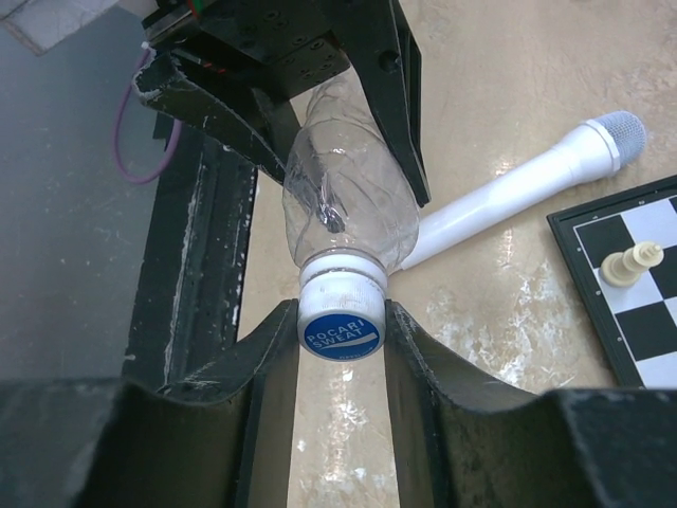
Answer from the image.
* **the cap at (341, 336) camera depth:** 13.4 centimeters
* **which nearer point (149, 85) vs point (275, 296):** point (149, 85)
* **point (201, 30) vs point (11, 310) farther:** point (11, 310)
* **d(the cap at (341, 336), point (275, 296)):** 25.9 centimeters
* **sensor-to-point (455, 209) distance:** 33.9 centimeters
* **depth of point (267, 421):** 8.3 centimeters
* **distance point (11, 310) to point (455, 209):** 46.9 centimeters
